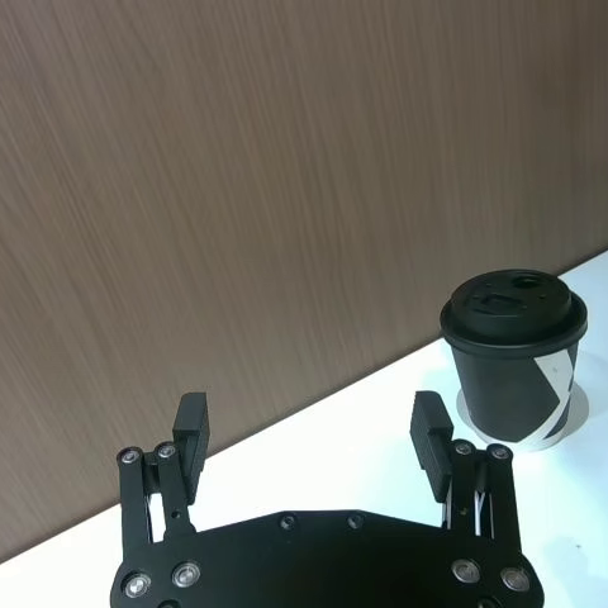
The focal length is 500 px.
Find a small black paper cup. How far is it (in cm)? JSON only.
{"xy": [514, 323], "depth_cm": 29.4}
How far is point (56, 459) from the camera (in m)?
0.37
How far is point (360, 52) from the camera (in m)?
0.38
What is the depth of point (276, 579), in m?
0.11
